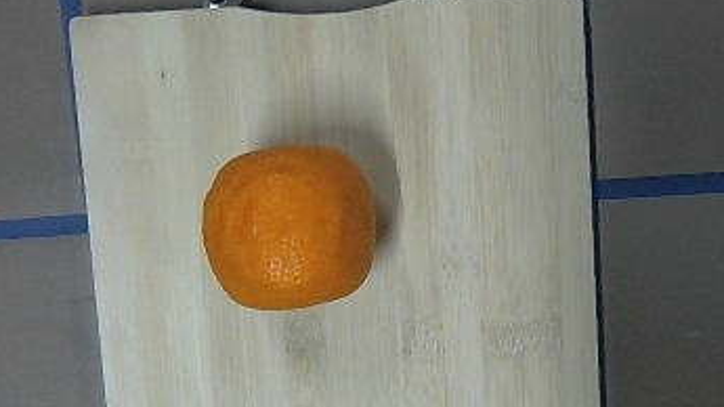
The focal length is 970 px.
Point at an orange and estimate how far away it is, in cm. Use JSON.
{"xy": [290, 210], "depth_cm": 39.4}
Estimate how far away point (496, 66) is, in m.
0.447
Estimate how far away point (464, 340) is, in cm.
46.4
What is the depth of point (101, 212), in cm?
46.2
